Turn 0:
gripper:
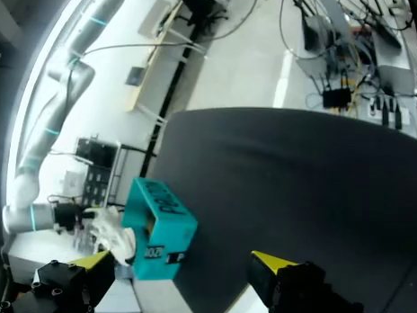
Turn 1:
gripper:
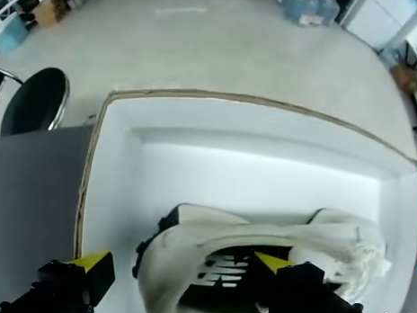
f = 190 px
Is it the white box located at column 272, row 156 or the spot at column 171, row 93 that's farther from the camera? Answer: the white box located at column 272, row 156
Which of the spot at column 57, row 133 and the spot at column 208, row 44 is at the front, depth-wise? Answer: the spot at column 57, row 133
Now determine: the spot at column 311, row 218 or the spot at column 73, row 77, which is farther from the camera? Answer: the spot at column 73, row 77
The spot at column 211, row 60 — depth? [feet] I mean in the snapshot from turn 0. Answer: ~8.8 ft
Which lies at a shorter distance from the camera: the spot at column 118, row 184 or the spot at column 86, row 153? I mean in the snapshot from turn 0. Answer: the spot at column 86, row 153
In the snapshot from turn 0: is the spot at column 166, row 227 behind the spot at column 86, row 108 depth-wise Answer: no
